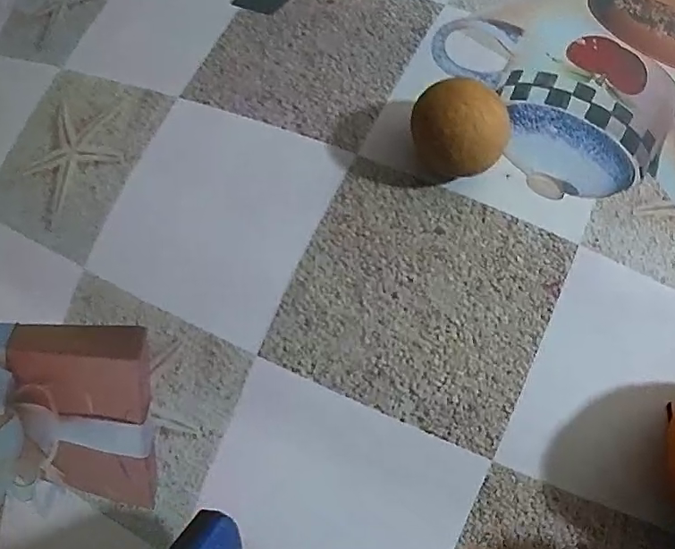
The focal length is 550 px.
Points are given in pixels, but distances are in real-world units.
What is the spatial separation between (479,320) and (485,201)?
33 mm

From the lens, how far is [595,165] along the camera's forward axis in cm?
14.2

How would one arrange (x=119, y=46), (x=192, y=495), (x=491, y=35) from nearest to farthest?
(x=192, y=495)
(x=491, y=35)
(x=119, y=46)

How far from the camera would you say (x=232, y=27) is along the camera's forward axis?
177mm

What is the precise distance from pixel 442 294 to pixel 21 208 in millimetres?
151

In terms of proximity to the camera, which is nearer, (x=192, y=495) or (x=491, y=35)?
(x=192, y=495)

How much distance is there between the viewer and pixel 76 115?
0.181 metres

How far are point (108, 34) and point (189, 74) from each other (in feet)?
0.169

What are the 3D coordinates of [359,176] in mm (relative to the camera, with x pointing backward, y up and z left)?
(-153, 27, -6)

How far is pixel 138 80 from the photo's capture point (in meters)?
0.179

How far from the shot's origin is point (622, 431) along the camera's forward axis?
0.400ft

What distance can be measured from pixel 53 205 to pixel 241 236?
76 millimetres

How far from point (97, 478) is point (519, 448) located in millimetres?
120

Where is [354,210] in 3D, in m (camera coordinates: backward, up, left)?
(-0.151, 0.017, -0.004)

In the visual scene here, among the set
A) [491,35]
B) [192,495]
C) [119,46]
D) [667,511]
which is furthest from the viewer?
[119,46]

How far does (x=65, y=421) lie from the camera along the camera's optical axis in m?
0.150

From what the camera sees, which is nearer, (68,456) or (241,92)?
(68,456)

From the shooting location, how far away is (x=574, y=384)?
128 millimetres

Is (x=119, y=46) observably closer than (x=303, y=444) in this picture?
No

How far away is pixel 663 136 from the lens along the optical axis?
0.140 meters

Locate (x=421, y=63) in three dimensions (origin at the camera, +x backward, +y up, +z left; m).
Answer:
(-0.159, 0.065, -0.023)

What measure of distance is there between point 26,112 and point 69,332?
9.7 centimetres

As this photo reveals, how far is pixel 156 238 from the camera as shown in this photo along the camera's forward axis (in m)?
0.160
